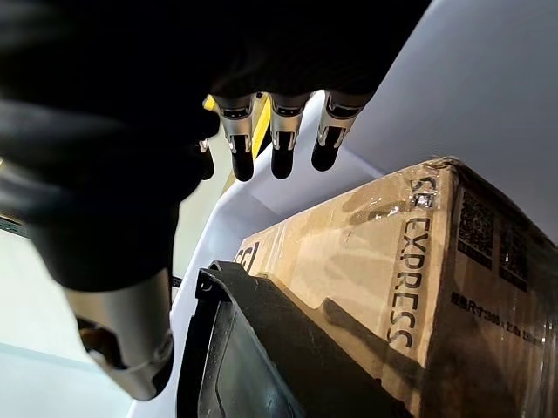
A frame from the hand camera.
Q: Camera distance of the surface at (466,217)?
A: 109 millimeters.
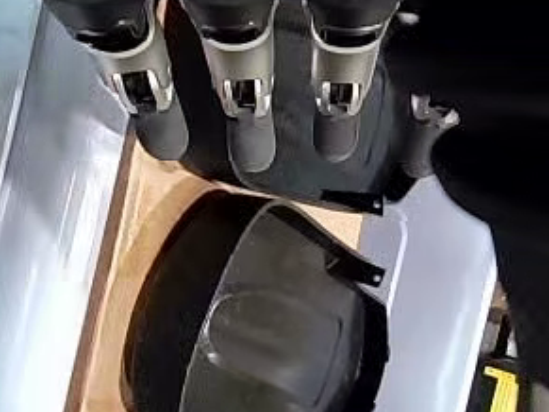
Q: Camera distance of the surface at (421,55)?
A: 61 millimeters.
